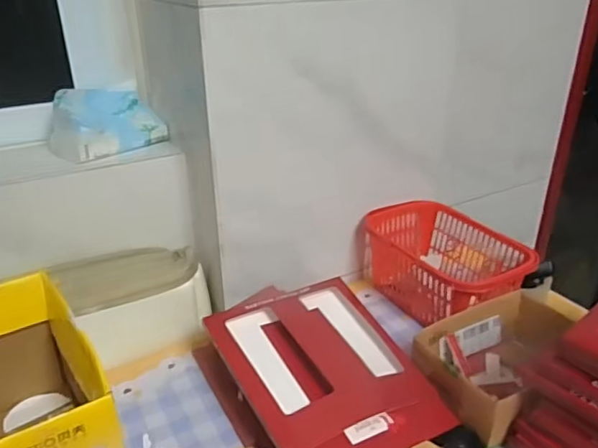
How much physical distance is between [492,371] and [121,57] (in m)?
0.63

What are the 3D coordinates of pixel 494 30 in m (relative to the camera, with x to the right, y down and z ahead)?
(0.366, -0.362, 0.996)

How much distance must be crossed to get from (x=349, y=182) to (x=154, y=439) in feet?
1.35

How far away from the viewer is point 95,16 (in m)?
0.71

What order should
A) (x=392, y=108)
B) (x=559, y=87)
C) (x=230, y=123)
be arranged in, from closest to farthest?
(x=230, y=123) → (x=392, y=108) → (x=559, y=87)

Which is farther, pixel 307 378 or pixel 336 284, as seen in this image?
pixel 336 284

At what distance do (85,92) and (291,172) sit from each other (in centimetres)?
28.1

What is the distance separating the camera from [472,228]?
2.529ft

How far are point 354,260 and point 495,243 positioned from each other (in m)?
0.20

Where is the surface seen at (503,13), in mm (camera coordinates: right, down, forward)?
(376, -388, 980)

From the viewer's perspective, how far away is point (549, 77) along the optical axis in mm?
1057

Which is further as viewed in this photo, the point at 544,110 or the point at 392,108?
the point at 544,110

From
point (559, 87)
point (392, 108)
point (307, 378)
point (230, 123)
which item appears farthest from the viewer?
point (559, 87)

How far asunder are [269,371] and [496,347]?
0.31 m

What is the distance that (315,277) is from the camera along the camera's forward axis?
770 millimetres

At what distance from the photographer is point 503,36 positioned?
1.00m

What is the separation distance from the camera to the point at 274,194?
0.71 meters

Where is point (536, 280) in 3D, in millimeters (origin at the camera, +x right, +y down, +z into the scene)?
(326, 78, 733)

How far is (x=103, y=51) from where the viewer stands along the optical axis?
2.377 ft

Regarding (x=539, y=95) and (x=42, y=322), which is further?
(x=539, y=95)

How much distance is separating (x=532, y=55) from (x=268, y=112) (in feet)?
2.08

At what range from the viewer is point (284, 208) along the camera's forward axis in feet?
2.37

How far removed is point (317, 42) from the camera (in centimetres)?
65.1
